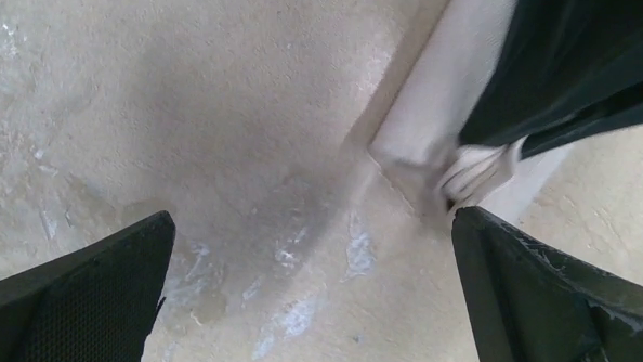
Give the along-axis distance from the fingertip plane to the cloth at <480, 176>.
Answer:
0.026 m
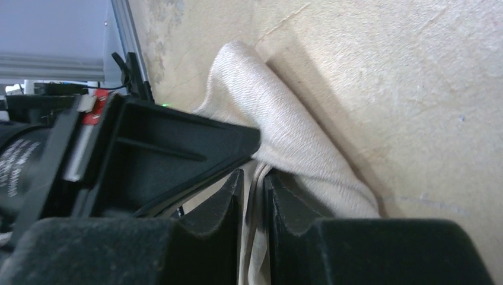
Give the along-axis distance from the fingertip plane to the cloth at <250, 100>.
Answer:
0.023 m
